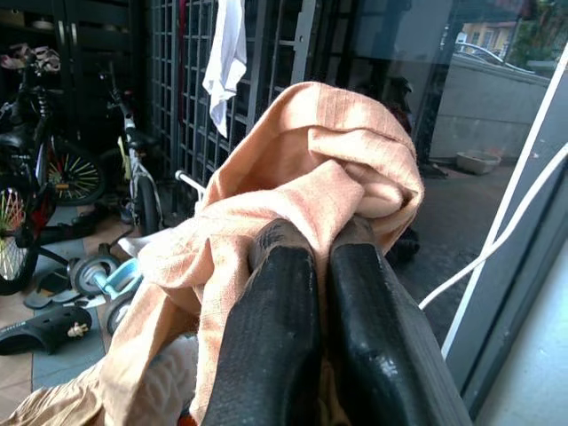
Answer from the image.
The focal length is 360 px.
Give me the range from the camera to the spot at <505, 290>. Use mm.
615 mm

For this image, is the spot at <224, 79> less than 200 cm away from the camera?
yes

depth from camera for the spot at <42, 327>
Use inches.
42 in

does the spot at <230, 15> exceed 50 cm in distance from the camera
yes

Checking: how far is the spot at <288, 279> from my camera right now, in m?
0.06 m

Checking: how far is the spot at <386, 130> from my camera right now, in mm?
105 mm

